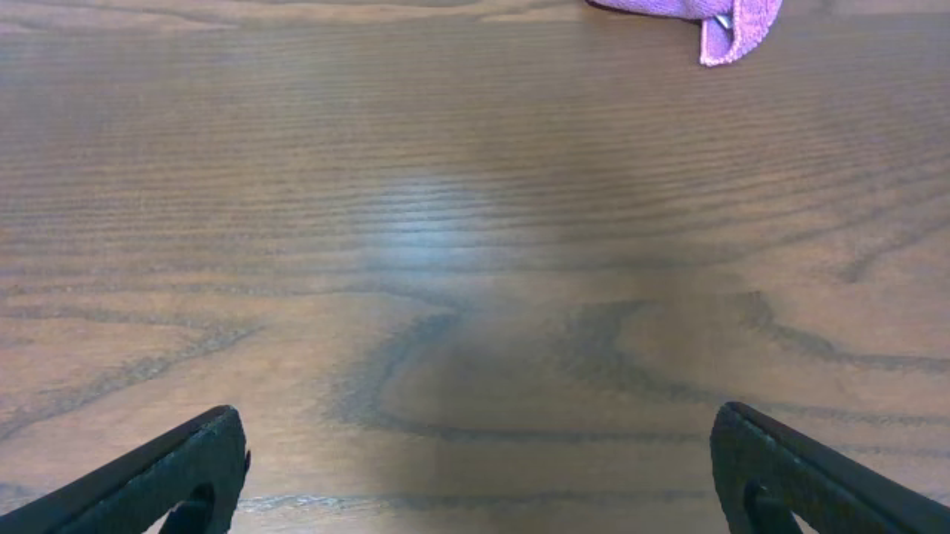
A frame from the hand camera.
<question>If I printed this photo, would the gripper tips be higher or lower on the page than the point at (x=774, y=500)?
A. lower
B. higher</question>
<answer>B</answer>
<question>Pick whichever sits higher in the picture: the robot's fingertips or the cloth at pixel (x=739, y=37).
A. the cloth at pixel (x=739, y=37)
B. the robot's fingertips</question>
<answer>A</answer>
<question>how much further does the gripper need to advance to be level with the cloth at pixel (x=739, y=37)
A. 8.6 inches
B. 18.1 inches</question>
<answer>A</answer>
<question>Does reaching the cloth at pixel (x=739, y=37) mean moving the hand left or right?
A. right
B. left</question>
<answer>A</answer>
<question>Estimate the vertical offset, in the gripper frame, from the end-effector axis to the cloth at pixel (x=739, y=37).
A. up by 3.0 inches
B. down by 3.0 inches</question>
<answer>A</answer>
